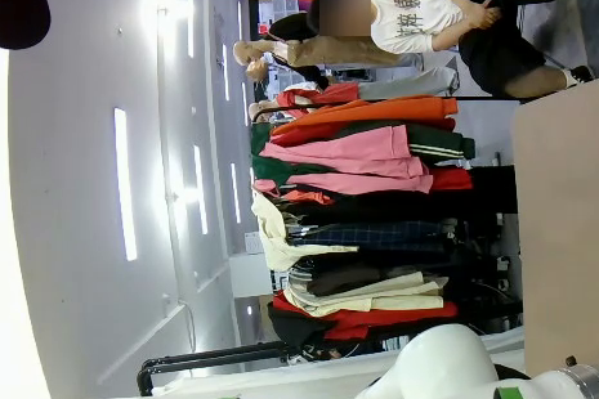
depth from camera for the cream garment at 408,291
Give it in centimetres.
199.2
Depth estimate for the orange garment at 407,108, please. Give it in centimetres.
180.8
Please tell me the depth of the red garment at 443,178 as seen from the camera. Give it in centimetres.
185.6
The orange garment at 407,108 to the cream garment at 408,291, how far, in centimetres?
76.6
